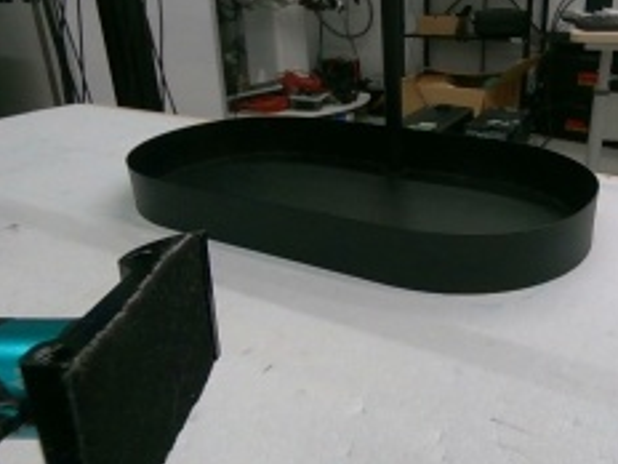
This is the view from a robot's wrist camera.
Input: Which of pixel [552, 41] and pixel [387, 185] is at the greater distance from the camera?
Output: pixel [552, 41]
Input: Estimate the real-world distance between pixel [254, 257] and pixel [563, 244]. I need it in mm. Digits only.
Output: 154
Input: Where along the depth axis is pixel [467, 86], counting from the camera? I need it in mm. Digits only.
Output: 2822
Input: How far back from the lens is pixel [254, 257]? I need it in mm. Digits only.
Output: 308
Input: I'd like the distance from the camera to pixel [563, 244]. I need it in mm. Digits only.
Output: 252
